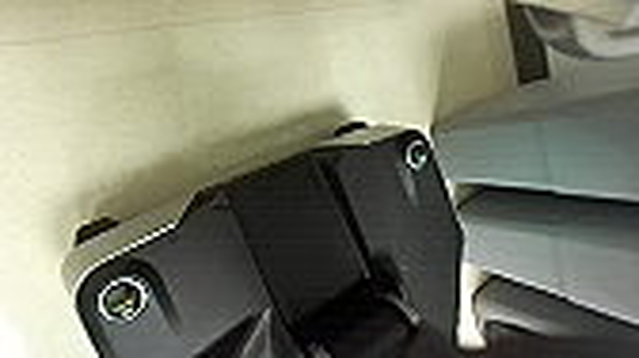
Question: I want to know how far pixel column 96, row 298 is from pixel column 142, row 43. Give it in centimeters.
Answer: around 51.9cm

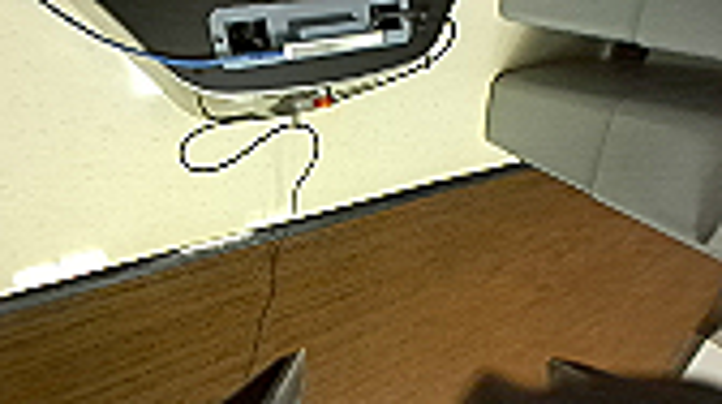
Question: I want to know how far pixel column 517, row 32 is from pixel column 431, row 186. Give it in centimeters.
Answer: around 46.1cm

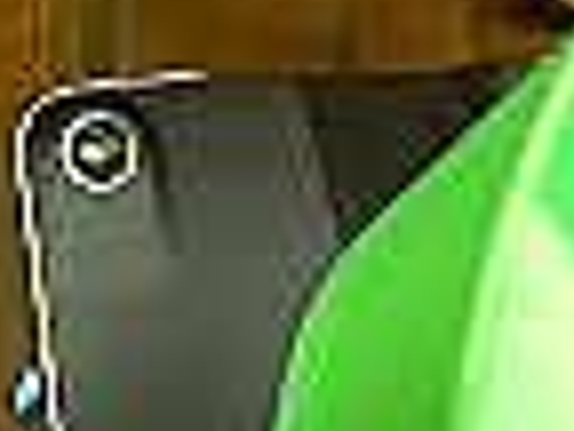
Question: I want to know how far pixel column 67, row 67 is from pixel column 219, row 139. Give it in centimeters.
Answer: around 33.8cm

